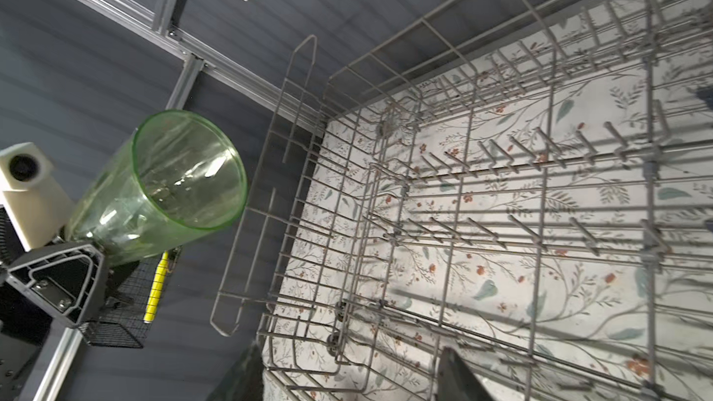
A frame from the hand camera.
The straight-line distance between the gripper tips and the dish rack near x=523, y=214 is 14.6 inches.
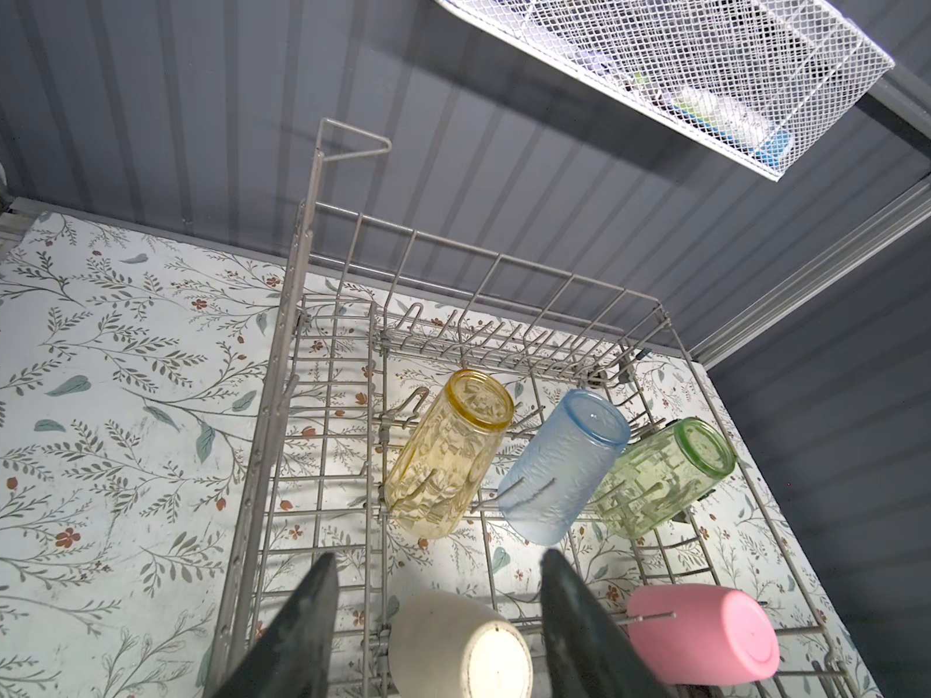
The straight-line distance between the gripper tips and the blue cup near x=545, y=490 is 12.0 inches.
